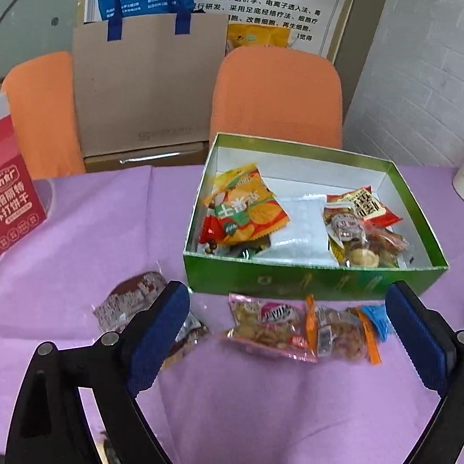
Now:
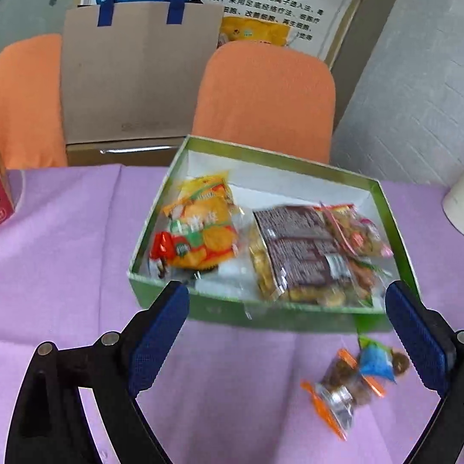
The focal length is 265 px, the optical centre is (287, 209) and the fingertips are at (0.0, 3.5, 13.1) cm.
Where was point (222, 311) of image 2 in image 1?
[272, 280]
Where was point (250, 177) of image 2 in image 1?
[276, 167]
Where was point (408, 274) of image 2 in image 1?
[432, 243]
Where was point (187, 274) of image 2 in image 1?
[235, 252]
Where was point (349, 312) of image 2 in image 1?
[384, 275]
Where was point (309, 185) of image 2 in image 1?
[330, 171]
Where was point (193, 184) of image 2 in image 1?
[225, 176]
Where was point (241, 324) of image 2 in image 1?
[288, 290]
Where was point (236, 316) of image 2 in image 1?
[285, 284]
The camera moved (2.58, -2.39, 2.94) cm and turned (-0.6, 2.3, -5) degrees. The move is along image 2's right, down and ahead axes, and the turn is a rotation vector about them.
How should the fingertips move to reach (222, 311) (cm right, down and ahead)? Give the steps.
In image 1: (272, 280)
Lens distortion: too large to triangulate
Estimated depth: about 20.4 cm
Right of the camera: about -5.4 cm
Down from the camera: about 8.4 cm
Offset = (right, down, depth) - fingertips = (-5.4, 8.4, 20.4) - (0.0, 3.5, 13.1) = (-5.4, 4.9, 7.3) cm
Would the fingertips close on that exact spot? no
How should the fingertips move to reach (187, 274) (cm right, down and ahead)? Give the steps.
In image 1: (235, 252)
Lens distortion: too large to triangulate
Estimated depth: about 21.7 cm
Right of the camera: about -8.8 cm
Down from the camera: about 5.7 cm
Offset = (right, down, depth) - fingertips = (-8.8, 5.7, 21.7) - (0.0, 3.5, 13.1) = (-8.8, 2.2, 8.6) cm
Would the fingertips close on that exact spot? no
